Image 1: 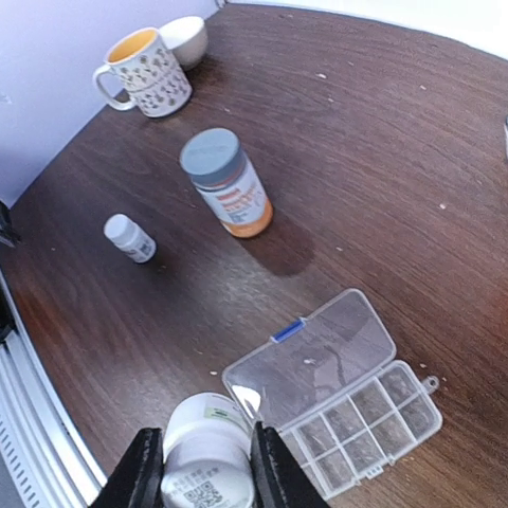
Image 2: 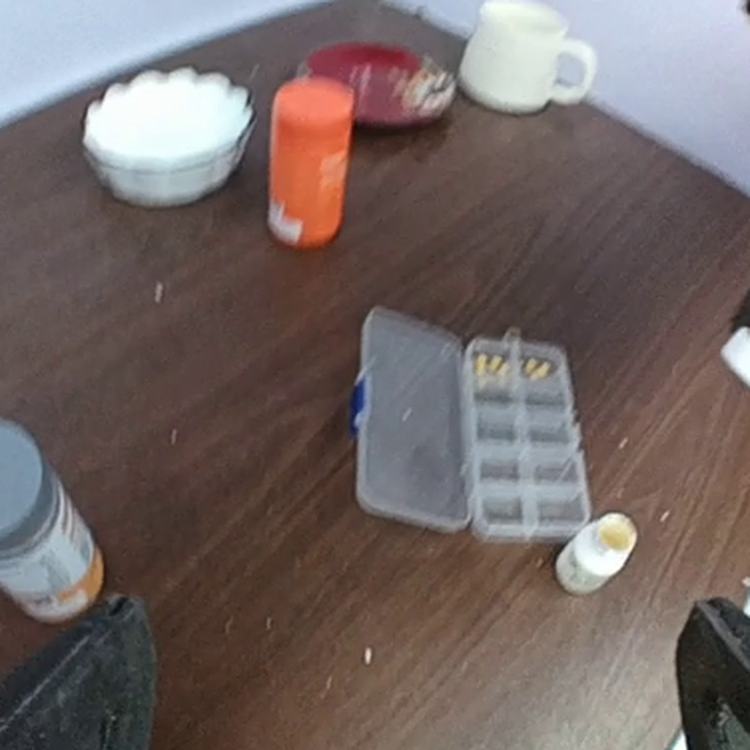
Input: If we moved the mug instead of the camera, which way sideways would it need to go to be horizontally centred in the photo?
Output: left
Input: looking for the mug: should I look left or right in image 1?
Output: left
